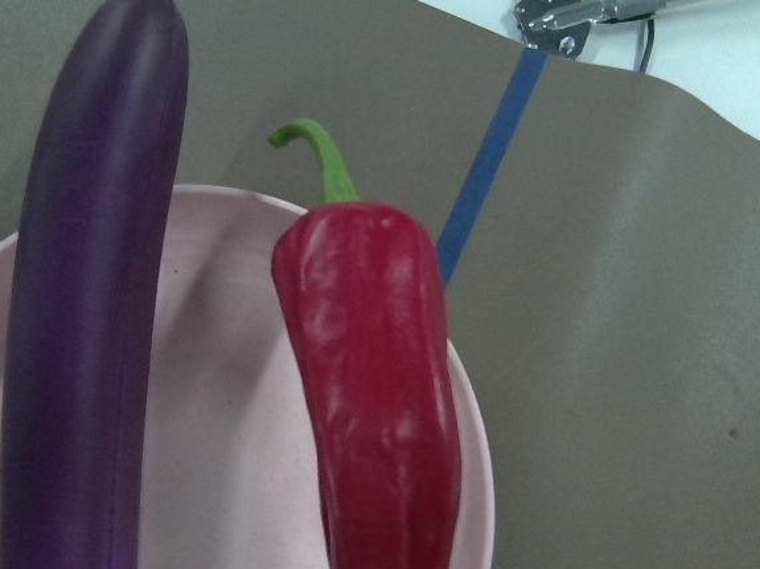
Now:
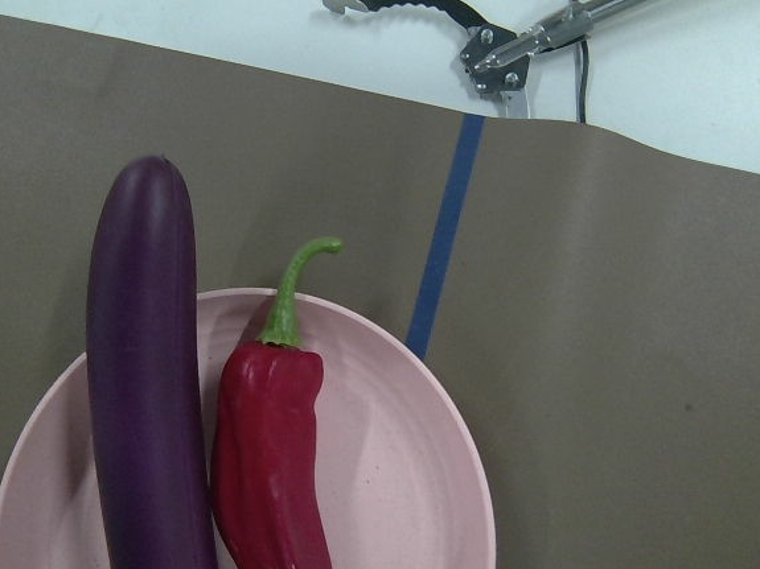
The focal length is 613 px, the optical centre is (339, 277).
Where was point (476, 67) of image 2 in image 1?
[530, 25]
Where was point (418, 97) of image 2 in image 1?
hidden
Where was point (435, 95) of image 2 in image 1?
hidden
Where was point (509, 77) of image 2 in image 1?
[565, 42]
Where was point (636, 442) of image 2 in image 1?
[666, 458]
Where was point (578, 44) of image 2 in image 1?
[644, 22]
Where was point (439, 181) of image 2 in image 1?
[485, 117]
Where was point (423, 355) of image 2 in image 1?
hidden
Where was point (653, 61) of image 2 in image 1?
[721, 57]
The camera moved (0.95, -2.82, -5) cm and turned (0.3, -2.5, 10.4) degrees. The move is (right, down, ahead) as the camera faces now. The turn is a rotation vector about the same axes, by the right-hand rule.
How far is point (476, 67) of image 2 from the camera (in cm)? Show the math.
Same point in image 1: (530, 25)
Lens distortion: small
With the camera's turn undone = (530, 25) rotated by (-0.3, 2.5, -10.4) degrees = (510, -8)
Shift in y = -8 - 67 = -75 px
Pixels from centre = -8 - 277 = -285 px
Depth = (focal length · move down - pixels from centre · move ahead) / shift = (613 · (-2.82) - (-285) · (-5)) / (-75) = (-1728.66 - 1425) / (-75) = -3153.66 / (-75) = 42.0 cm
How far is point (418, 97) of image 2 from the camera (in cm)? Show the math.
Same point in image 1: hidden, so can't triangulate
Depth ≈ 42.6 cm
